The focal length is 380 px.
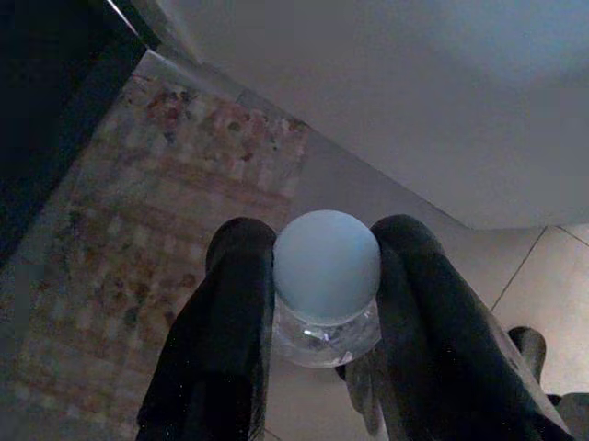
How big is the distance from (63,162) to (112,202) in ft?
0.378

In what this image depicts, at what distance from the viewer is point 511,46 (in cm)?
21.6

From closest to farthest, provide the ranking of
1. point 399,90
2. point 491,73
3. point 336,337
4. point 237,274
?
point 237,274, point 336,337, point 491,73, point 399,90

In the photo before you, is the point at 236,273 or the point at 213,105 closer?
the point at 236,273

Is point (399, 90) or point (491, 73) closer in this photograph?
point (491, 73)

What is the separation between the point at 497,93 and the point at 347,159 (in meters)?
0.402

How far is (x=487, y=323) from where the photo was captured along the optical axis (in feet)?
0.202

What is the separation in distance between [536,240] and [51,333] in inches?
34.33

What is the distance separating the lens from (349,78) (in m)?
0.385

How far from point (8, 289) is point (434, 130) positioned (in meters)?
0.766

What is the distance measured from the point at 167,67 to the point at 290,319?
70.5cm

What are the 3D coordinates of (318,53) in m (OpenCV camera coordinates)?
(0.022, -0.167, 0.374)

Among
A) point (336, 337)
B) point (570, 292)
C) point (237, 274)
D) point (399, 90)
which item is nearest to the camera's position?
point (237, 274)

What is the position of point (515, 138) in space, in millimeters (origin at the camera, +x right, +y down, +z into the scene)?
(179, -66, 301)

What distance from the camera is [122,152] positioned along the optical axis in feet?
2.242

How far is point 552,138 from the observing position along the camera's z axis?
0.273 meters

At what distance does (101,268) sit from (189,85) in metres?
0.370

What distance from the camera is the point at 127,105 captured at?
68.8 centimetres

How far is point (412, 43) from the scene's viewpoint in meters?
0.268

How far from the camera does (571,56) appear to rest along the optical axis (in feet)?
0.652

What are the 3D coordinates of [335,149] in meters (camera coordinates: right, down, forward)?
(0.069, -0.125, 0.664)

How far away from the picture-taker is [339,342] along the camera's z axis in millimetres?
104
